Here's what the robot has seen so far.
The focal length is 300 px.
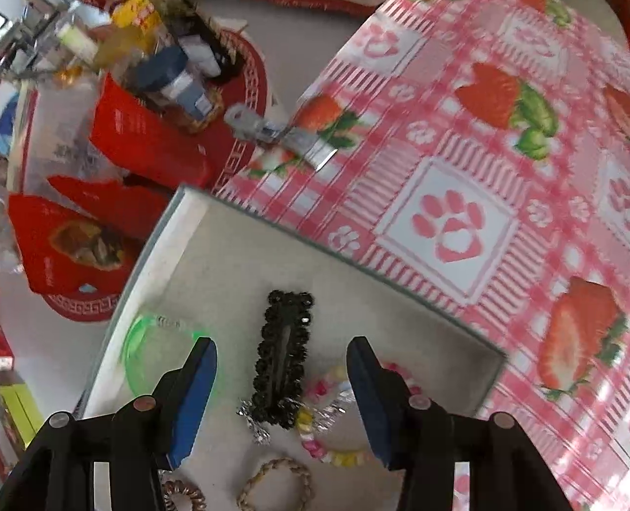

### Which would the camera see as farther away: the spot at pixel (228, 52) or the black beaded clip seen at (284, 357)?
That's the spot at pixel (228, 52).

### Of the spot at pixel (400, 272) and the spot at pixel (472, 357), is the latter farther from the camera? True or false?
false

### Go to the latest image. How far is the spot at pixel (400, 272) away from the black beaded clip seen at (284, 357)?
My estimate is 8.3 centimetres.

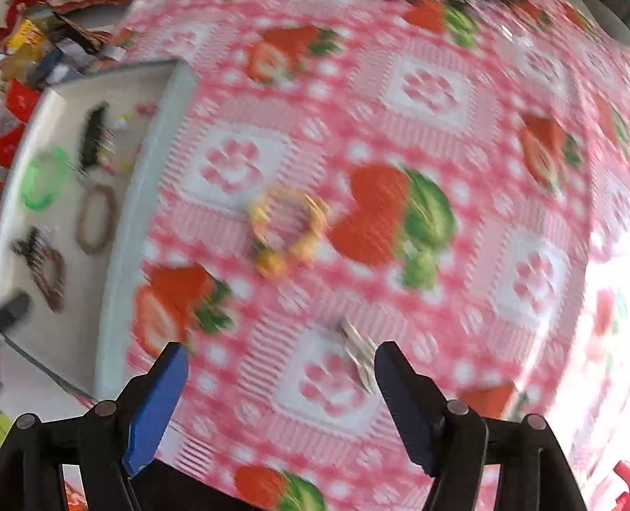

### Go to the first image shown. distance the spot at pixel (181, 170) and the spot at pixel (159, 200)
roughly 7.1 centimetres

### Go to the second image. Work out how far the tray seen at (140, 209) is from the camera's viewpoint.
It's 19.7 centimetres away.

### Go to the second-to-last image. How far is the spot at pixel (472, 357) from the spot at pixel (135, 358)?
~22.1 centimetres

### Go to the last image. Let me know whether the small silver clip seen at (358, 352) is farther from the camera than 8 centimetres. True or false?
true

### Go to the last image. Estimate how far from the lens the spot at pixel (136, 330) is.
The camera is 21.0 centimetres from the spot at pixel (136, 330).

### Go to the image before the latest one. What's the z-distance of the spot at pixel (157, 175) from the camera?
34.2 centimetres, roughly.

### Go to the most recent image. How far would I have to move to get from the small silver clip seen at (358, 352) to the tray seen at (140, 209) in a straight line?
That's roughly 18.8 centimetres.

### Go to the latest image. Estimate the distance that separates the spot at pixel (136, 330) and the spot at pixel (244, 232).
Close to 12.1 centimetres.

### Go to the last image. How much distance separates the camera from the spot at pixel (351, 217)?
20.9 centimetres, roughly.

